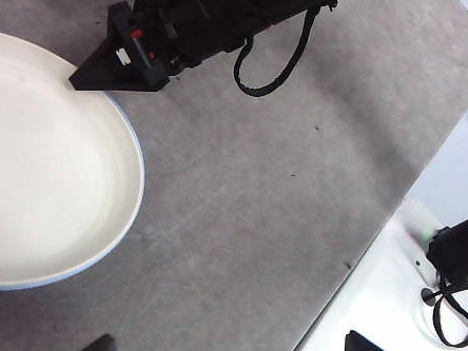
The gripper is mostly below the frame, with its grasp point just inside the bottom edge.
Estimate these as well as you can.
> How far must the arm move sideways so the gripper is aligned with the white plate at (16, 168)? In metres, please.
left by 0.148 m
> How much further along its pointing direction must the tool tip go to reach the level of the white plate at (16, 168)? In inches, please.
8.6 in
